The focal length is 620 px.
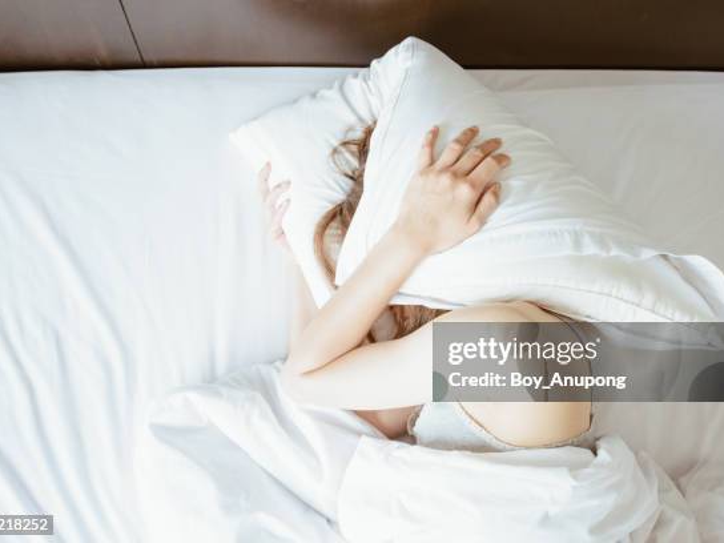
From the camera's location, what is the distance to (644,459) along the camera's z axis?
83cm

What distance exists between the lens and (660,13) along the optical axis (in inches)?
43.5

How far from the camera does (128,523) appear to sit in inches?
32.5

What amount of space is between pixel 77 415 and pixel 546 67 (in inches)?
39.8

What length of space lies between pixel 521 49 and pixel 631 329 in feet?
2.09

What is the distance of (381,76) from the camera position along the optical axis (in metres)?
0.96

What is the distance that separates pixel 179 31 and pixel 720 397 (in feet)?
3.48

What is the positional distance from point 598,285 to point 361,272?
261mm

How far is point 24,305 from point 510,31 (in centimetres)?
93

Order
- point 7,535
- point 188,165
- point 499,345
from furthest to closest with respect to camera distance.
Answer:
point 188,165 > point 7,535 > point 499,345

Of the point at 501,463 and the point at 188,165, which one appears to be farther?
the point at 188,165

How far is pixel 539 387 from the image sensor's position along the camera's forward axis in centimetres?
65

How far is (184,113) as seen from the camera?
41.7 inches

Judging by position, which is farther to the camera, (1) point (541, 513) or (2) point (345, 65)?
(2) point (345, 65)

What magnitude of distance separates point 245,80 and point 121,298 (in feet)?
1.45

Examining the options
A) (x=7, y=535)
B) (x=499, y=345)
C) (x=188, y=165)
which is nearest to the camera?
(x=499, y=345)

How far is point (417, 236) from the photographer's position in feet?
2.26

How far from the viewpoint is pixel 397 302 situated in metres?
0.74

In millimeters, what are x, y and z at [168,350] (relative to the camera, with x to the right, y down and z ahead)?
(-288, 118, 917)

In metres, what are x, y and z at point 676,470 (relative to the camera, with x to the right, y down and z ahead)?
(0.46, 0.29, 0.90)

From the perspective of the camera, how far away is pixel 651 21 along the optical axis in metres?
1.11

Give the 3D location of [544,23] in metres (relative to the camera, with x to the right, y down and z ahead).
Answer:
(0.33, -0.44, 1.11)
